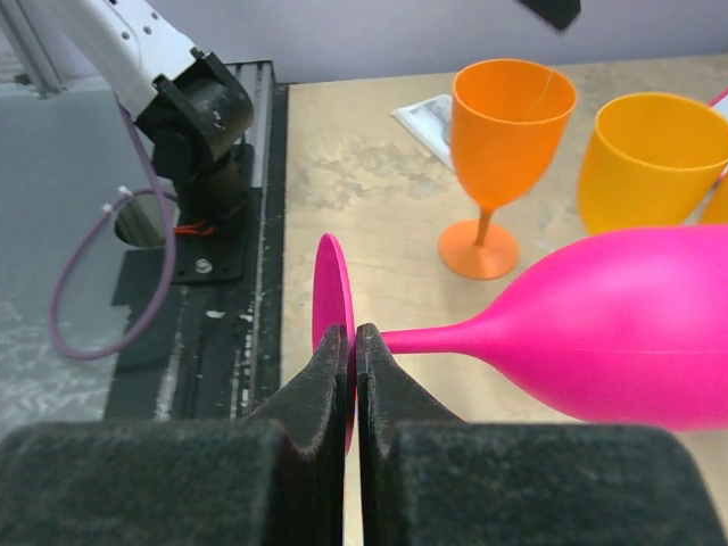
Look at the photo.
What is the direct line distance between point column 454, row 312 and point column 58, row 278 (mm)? approximately 362 mm
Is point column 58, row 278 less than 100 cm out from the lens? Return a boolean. true
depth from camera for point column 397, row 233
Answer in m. approximately 0.488 m
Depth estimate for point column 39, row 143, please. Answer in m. approximately 0.592 m
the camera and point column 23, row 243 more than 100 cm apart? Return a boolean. false
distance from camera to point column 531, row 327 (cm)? approximately 16.6 cm
